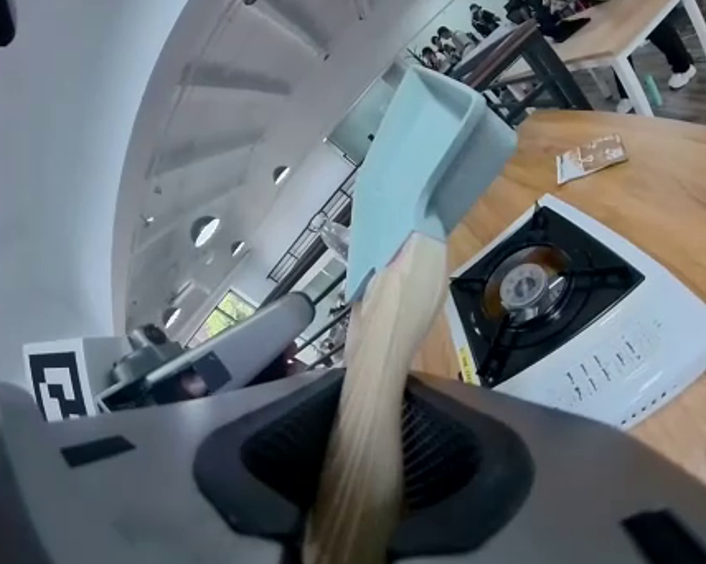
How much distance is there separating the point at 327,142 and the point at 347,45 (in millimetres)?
2373

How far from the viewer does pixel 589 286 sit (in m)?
0.20

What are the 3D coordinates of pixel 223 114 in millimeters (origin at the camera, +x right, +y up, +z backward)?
(-2278, 2747, -3413)

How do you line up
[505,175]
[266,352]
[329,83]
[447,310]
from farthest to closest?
1. [329,83]
2. [505,175]
3. [447,310]
4. [266,352]

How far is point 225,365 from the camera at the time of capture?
0.393 feet

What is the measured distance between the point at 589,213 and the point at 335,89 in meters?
6.21

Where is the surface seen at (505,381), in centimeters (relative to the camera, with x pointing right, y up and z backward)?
(16.3, -11.5, -24.1)

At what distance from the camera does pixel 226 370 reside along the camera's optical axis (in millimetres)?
120

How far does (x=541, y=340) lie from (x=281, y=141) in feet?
20.74

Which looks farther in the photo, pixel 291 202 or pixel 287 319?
pixel 291 202

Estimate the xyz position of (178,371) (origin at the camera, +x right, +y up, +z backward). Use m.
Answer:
(-0.084, -0.046, -0.109)

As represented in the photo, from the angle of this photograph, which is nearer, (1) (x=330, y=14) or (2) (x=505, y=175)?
(2) (x=505, y=175)

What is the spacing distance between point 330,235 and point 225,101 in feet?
13.95

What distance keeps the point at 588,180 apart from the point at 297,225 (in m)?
6.44

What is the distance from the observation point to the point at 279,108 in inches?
184.56

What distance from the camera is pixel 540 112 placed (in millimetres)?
571

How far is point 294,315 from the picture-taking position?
143 mm

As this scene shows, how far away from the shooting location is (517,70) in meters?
0.94

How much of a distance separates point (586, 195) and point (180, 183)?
4957 millimetres

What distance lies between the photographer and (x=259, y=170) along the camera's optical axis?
5493 millimetres

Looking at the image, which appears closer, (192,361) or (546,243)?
(192,361)

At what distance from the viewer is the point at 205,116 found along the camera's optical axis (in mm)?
3064

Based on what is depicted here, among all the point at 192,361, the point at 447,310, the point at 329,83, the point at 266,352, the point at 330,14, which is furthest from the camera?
the point at 329,83
